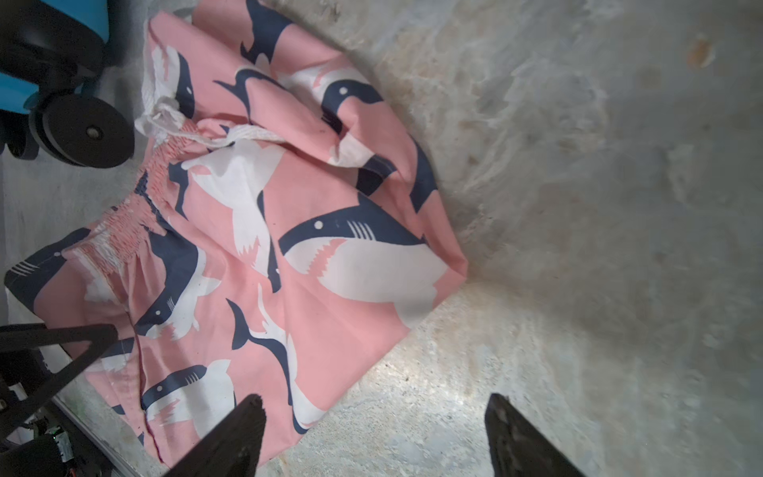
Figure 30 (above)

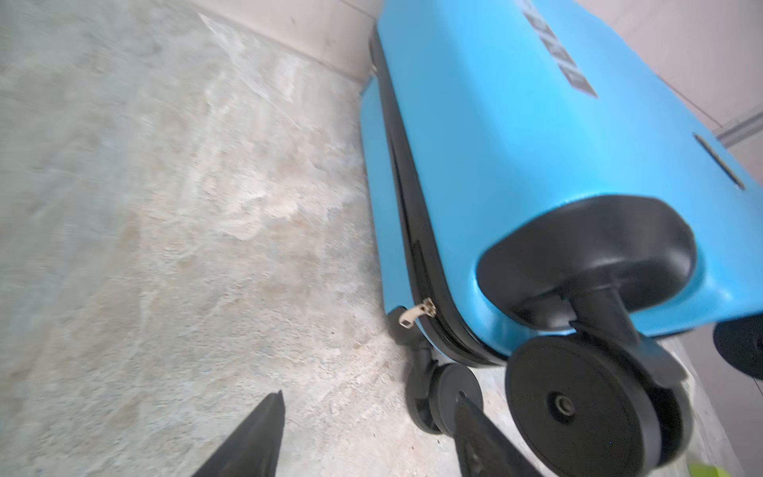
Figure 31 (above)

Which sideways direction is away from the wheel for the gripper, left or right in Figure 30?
right
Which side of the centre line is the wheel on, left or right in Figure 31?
right
